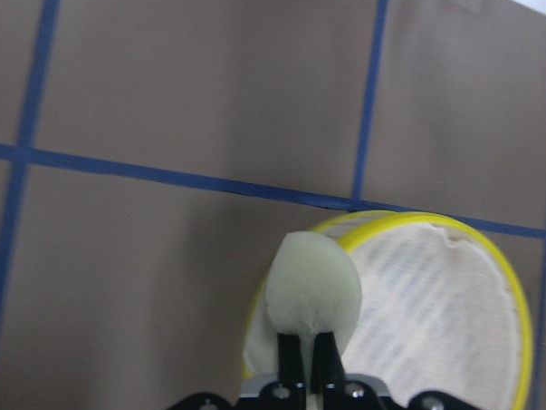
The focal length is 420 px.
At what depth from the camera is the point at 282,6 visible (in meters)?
0.333

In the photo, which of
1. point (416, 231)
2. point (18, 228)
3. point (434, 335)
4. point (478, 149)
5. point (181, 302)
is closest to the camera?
point (18, 228)

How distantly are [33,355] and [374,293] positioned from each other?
23.5cm

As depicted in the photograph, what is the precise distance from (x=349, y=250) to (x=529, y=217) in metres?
0.267

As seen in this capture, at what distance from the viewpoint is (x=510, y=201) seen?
421 mm

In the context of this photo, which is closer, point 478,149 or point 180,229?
point 180,229

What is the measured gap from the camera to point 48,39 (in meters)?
0.269

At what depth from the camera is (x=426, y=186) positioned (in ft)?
1.247

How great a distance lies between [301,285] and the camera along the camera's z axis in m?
0.164

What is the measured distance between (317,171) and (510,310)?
0.627 ft

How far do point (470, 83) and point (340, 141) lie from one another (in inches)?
6.35

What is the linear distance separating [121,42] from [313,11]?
15.6 centimetres

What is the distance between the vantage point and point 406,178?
371mm

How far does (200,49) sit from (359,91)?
0.138 meters

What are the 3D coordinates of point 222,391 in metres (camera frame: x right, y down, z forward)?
(-0.036, 0.134, 0.301)

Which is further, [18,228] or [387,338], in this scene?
[387,338]

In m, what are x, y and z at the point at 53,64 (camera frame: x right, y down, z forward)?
(-0.141, -0.090, 0.269)

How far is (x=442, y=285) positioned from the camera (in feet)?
1.121

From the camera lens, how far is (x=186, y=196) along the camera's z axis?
0.297 metres

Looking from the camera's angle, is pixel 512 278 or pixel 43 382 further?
pixel 512 278

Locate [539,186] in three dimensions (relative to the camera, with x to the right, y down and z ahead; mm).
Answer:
(279, -19, 438)

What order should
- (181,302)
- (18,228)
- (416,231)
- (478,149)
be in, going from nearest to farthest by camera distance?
(18,228)
(181,302)
(416,231)
(478,149)

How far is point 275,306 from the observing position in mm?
165
